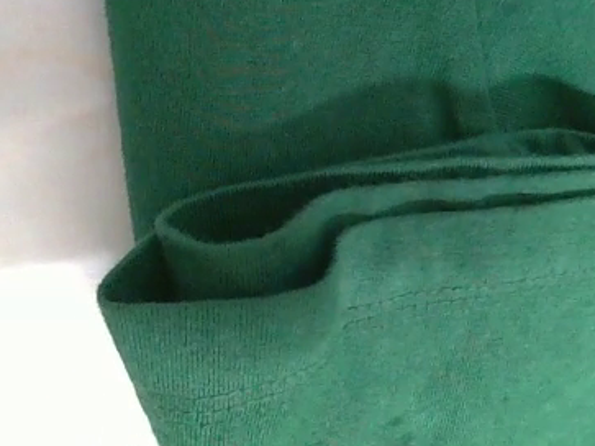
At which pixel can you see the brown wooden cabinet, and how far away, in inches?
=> No brown wooden cabinet in view.
